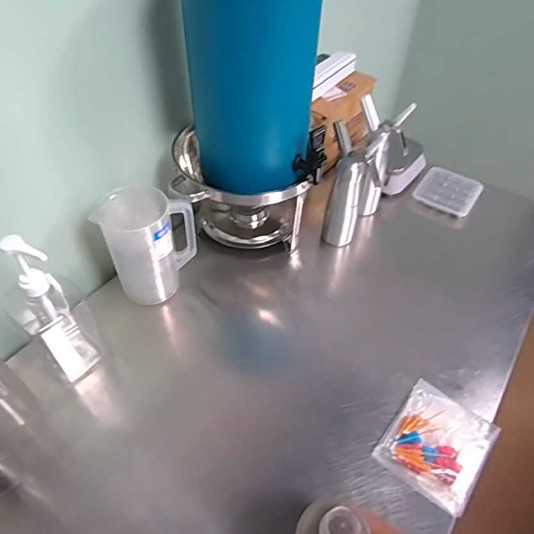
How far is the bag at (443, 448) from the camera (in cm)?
77.1
